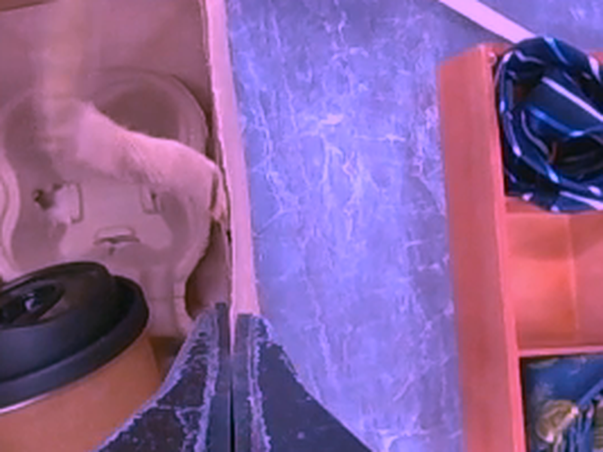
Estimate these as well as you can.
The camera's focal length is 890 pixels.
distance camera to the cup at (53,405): 12 inches
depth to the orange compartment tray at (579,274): 22 inches
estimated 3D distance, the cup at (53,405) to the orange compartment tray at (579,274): 14 inches
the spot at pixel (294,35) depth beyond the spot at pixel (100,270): 6 inches
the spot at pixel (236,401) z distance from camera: 4 inches
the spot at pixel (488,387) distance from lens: 20 inches
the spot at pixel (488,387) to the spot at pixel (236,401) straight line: 16 inches
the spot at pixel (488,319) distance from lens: 20 inches
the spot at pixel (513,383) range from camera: 19 inches
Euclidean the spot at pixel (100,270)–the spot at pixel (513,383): 10 inches
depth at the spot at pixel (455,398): 20 inches
